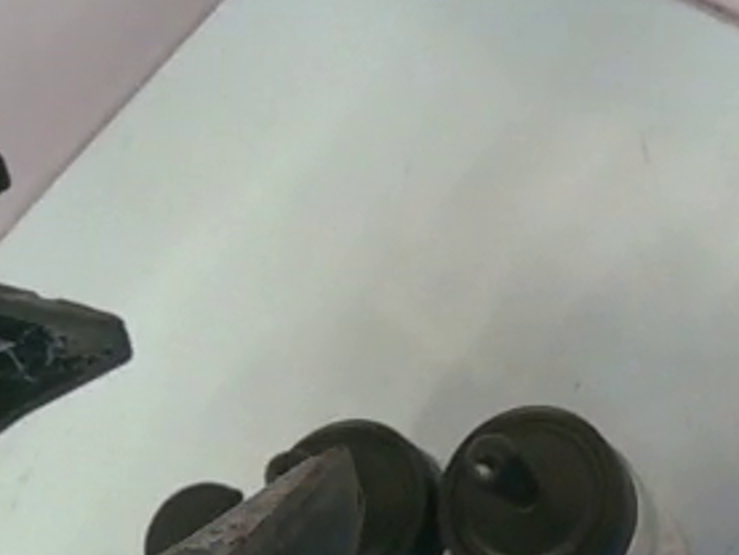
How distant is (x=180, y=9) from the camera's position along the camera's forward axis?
0.76 meters

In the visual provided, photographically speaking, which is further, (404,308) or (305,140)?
(305,140)

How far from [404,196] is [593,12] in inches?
5.31

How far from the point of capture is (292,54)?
660mm

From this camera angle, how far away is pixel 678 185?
517 mm

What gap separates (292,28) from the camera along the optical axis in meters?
0.67

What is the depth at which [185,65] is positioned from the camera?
2.265 ft

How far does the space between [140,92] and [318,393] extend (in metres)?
0.24

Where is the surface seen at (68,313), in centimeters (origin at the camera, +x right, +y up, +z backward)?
(-6.7, -0.9, -28.5)

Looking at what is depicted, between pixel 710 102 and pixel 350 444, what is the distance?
0.831 feet

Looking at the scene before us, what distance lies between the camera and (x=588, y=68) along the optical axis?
569mm

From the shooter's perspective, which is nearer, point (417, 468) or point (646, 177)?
point (417, 468)

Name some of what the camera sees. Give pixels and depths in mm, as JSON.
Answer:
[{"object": "black-lidded jars", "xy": [548, 508], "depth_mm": 356}]

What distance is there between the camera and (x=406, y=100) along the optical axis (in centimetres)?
61.0

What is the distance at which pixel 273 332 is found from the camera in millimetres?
577

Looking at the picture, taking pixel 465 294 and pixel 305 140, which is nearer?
pixel 465 294

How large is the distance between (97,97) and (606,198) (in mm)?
356

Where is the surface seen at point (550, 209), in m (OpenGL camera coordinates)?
(0.086, 0.032, -0.541)
